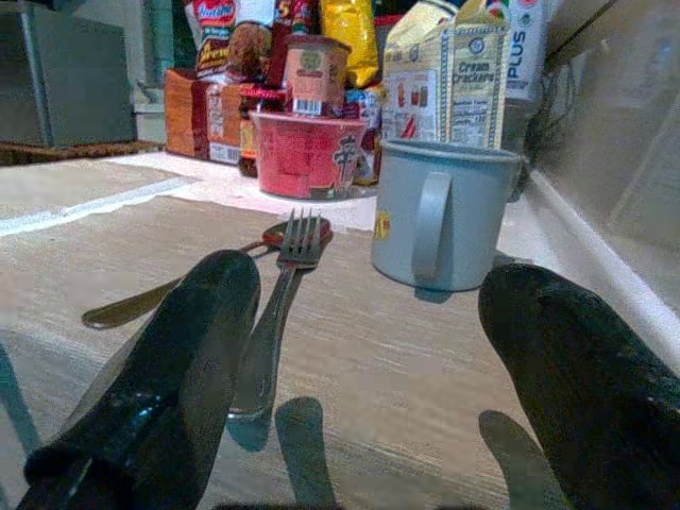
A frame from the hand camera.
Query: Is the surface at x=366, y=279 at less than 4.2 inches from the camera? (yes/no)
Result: No
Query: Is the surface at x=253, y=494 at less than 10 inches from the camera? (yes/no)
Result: Yes
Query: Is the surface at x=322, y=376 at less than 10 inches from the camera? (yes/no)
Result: Yes
